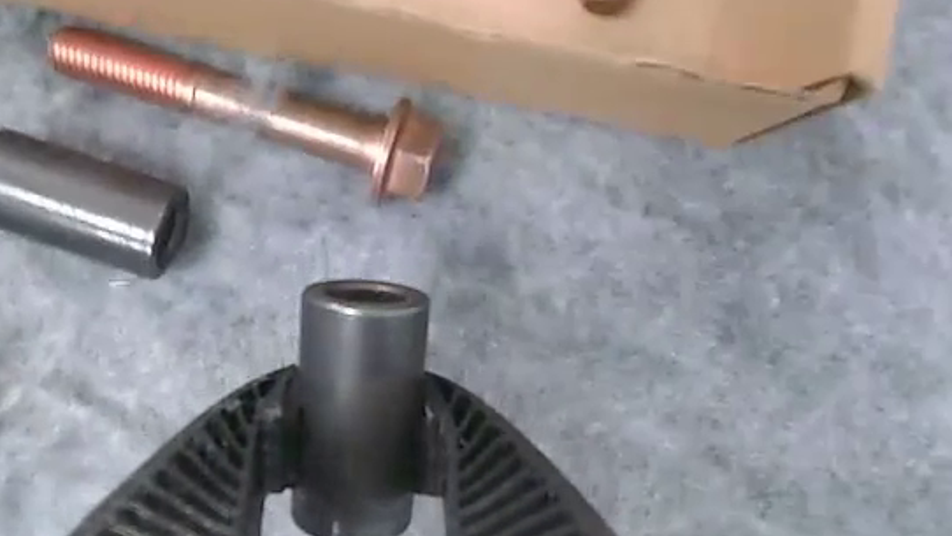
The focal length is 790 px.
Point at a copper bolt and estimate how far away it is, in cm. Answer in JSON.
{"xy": [396, 146], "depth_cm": 14.0}
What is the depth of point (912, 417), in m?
0.156
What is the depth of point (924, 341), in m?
0.158
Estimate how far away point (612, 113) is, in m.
0.151
